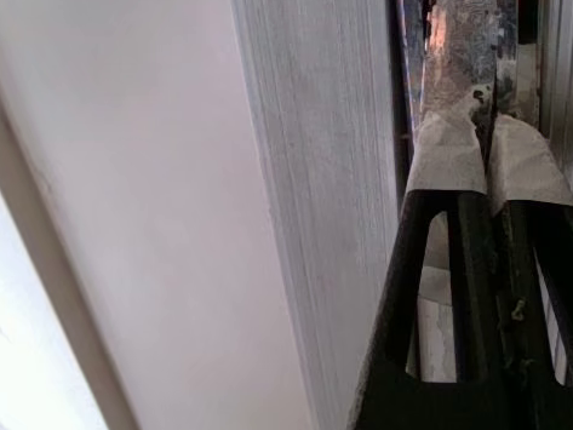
<question>the surface at (155,413) or the surface at (121,122) nearer to camera
Tell me briefly.</question>
<answer>The surface at (121,122) sits closer.</answer>
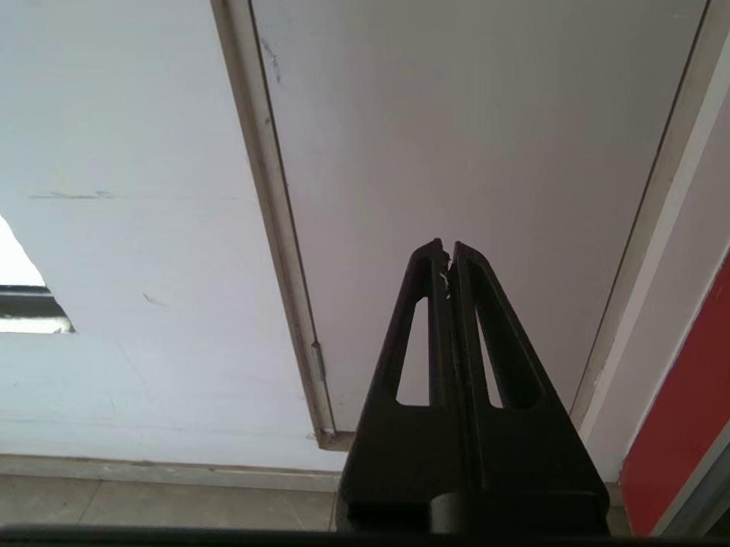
<question>the surface at (40,507) or the surface at (500,213) nearer to camera
Tell me briefly.</question>
<answer>The surface at (500,213) sits closer.</answer>
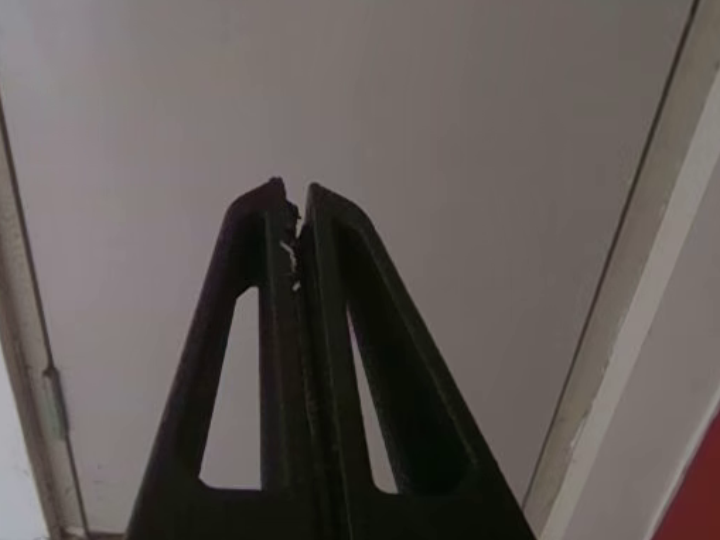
<question>the surface at (641,522) or the surface at (149,337) nearer to camera
Tell me briefly.</question>
<answer>The surface at (149,337) sits closer.</answer>
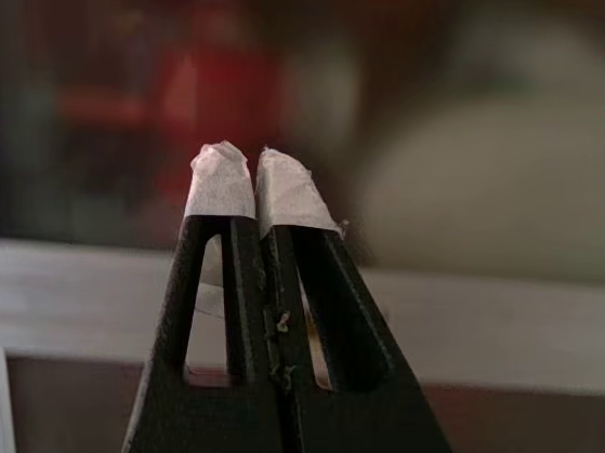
<question>the surface at (61,432) or the surface at (587,44) nearer to camera
Tell me briefly.</question>
<answer>The surface at (587,44) sits closer.</answer>
